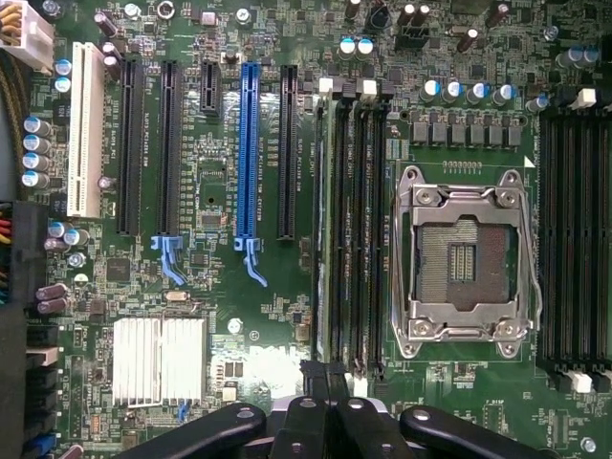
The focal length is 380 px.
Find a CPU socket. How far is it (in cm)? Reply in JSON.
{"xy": [465, 259], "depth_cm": 20.3}
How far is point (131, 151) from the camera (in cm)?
19.6
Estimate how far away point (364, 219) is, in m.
0.201
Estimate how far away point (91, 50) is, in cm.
18.3
